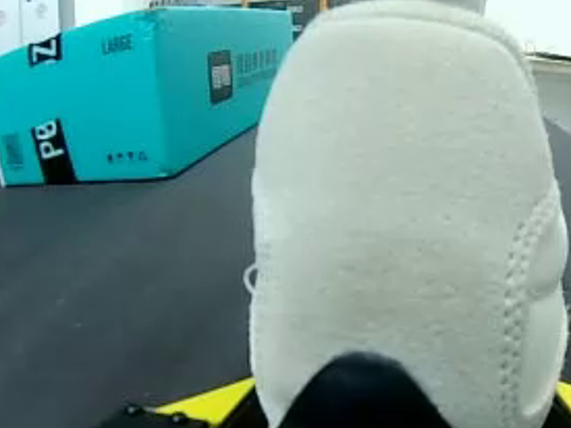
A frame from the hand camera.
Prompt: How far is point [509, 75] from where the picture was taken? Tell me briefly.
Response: Approximately 2.6 inches.

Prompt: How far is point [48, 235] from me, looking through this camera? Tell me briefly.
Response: Roughly 12.5 inches.

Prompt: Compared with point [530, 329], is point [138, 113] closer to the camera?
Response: no

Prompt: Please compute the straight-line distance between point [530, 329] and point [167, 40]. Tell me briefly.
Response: It comes to 15.2 inches.

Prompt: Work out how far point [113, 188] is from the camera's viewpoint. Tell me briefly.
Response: Somewhere near 16.0 inches.

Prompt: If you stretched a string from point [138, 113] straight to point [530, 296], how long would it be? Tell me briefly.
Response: The distance is about 15.1 inches.

